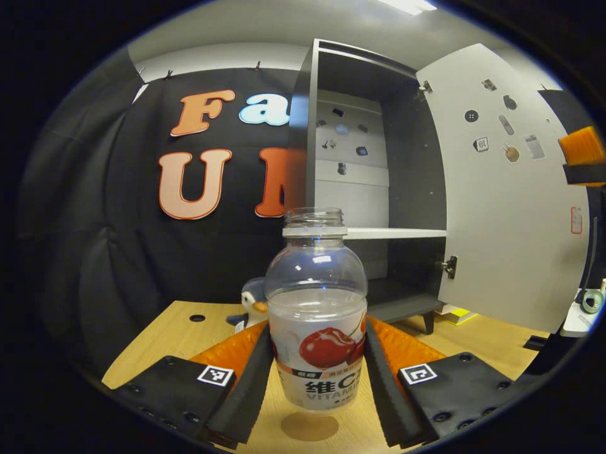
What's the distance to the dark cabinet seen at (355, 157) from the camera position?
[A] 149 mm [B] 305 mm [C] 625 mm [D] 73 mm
C
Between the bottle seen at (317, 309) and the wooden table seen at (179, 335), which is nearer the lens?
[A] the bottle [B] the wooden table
A
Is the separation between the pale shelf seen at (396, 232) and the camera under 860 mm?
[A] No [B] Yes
B
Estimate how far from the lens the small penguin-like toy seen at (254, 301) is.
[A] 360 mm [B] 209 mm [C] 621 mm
A
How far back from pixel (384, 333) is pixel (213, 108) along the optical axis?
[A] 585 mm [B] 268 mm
A
